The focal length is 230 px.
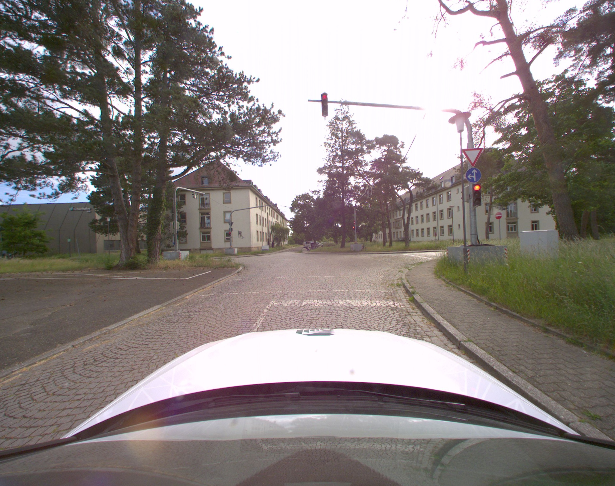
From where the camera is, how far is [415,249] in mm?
29120

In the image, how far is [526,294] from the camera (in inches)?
171

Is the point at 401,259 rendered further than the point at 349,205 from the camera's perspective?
No

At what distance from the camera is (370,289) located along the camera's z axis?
7408 millimetres

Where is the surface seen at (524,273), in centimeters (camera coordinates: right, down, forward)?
(447, 65, 483)

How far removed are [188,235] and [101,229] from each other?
12.0m

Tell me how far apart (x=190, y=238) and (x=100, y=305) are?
3983 centimetres

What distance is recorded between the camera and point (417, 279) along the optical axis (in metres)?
8.34

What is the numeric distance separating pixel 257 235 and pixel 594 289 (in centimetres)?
4719

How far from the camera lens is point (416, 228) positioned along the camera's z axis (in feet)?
208

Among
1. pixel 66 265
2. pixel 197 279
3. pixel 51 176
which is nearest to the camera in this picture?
pixel 197 279

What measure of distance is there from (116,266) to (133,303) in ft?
35.4

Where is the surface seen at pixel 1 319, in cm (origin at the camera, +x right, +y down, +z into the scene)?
(-660, 164, 489)

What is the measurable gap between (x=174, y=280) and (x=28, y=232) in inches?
1393

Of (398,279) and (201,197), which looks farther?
(201,197)

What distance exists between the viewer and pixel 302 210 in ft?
176

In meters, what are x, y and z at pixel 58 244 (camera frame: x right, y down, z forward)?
(-46.34, 0.56, 42.15)

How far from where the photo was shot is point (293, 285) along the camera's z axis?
8009mm

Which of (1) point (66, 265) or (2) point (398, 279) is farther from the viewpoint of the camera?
(1) point (66, 265)

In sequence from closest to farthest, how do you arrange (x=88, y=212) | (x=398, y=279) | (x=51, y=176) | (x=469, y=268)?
(x=469, y=268)
(x=398, y=279)
(x=51, y=176)
(x=88, y=212)

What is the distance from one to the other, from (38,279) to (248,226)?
1270 inches

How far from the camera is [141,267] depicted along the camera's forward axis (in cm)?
1388

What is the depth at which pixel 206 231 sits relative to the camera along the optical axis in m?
42.2
